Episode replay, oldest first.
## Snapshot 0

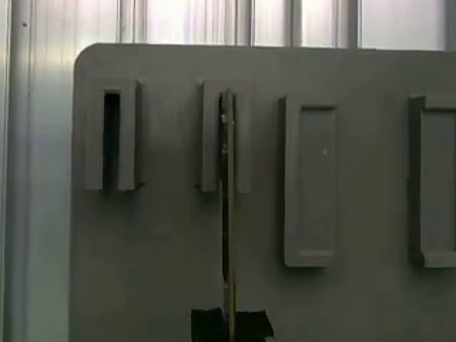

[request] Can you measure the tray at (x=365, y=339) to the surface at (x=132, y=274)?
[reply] approx. 85 mm
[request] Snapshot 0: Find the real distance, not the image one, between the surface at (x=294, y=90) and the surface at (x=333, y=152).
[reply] approx. 26 mm
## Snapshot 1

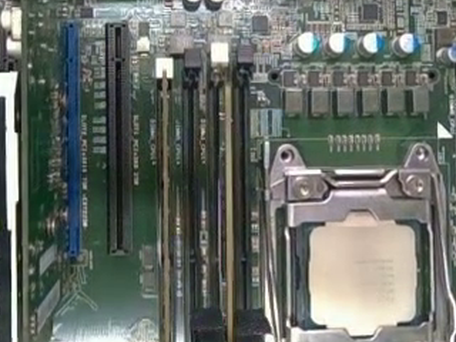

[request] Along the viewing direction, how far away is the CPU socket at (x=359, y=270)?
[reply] approx. 231 mm
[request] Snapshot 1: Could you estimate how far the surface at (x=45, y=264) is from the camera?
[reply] approx. 173 mm
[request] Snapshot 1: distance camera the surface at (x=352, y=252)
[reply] approx. 231 mm
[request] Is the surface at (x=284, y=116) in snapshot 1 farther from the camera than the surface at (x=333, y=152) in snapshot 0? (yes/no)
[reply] yes
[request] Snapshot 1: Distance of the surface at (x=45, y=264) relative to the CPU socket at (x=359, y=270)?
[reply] approx. 123 mm
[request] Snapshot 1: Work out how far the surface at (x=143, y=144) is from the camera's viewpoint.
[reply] approx. 225 mm
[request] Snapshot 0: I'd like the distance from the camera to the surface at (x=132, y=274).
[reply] approx. 200 mm
